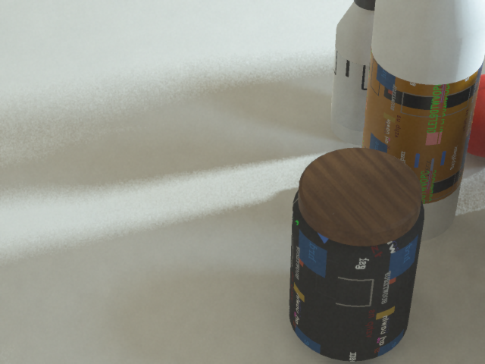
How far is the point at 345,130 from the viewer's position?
0.889m

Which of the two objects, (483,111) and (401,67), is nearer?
(401,67)

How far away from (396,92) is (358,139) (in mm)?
166

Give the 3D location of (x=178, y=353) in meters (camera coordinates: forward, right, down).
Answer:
(0.742, -0.044, 0.116)

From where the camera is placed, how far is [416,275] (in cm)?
79.1

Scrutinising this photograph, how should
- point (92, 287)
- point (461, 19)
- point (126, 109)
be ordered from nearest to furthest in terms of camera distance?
point (461, 19)
point (92, 287)
point (126, 109)

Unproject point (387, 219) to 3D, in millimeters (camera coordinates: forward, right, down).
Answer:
(654, 87, 23)

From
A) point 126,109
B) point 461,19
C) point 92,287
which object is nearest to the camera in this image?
point 461,19

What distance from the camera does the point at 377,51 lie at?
28.55 inches

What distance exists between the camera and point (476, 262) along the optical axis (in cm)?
80.1

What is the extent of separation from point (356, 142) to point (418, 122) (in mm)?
161

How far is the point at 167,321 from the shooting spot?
2.499ft

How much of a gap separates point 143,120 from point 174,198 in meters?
0.099

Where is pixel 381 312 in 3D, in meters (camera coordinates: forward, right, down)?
(0.698, 0.089, 0.084)

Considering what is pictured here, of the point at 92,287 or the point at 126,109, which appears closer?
the point at 92,287

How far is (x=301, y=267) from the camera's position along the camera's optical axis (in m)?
0.695

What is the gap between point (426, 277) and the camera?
790 millimetres

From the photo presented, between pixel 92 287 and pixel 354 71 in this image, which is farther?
pixel 354 71

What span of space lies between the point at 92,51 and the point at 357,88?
10.51 inches

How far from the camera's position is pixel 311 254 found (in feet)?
2.215

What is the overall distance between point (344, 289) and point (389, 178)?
7.4cm

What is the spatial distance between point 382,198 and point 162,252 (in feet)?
0.683

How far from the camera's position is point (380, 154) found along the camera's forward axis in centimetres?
69.6
